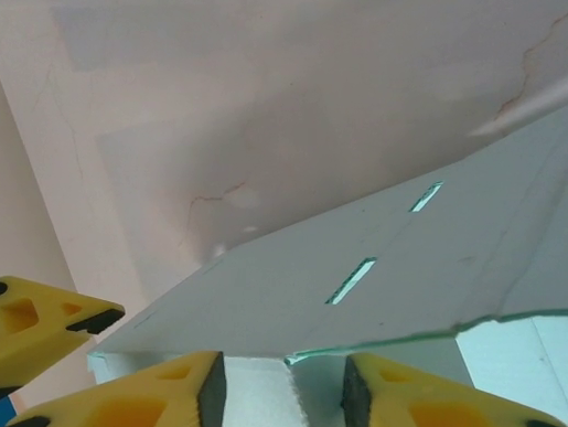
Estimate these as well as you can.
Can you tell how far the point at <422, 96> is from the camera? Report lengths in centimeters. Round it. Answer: 17 cm
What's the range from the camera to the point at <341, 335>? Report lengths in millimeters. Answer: 100 mm
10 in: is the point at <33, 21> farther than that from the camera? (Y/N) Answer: Y
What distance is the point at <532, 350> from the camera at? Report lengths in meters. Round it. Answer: 0.17 m
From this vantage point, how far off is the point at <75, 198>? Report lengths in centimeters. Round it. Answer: 51 cm
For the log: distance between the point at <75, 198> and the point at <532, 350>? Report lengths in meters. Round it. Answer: 0.49 m
